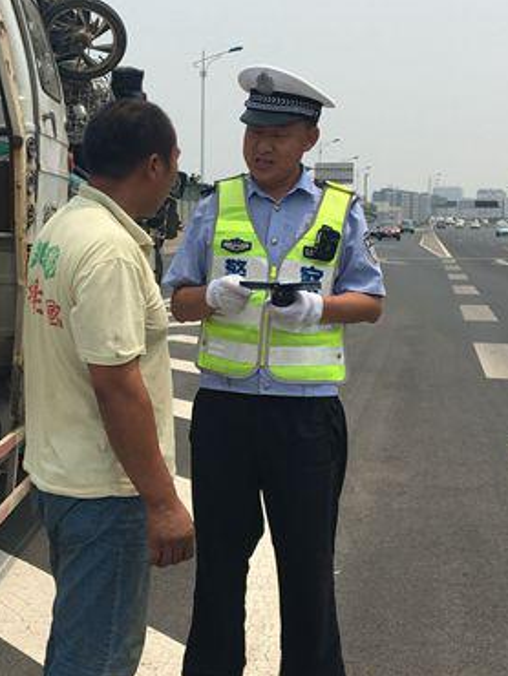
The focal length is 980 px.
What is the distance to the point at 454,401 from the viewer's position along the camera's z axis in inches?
348

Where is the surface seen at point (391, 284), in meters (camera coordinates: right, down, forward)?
(3.20, -1.28, 23.20)

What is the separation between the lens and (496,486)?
617cm

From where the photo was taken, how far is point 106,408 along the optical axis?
2223mm

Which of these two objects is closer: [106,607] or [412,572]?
[106,607]

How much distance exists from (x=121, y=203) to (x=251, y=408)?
1.00 m

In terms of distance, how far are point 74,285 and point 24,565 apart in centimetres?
269

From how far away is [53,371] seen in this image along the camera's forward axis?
2356 millimetres

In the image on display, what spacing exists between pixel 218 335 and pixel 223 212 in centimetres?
41

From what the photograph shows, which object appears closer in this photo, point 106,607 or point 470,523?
point 106,607

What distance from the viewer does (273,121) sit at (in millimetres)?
3078

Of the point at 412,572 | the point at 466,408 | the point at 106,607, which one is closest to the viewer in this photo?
the point at 106,607

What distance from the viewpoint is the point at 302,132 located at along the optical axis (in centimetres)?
313

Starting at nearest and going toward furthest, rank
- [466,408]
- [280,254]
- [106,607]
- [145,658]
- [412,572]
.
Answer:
[106,607] → [280,254] → [145,658] → [412,572] → [466,408]

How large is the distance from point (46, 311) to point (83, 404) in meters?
0.24

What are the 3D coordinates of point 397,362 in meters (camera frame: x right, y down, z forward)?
(1.56, 0.26, 10.96)

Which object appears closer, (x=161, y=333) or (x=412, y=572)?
(x=161, y=333)

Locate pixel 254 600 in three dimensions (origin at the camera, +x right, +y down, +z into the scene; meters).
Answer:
(0.00, 1.13, 4.34)

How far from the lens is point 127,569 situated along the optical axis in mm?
2394

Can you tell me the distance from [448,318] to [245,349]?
41.5 ft

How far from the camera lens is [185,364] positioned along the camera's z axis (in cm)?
1020

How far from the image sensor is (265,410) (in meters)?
3.13

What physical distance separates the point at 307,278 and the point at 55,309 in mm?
1053
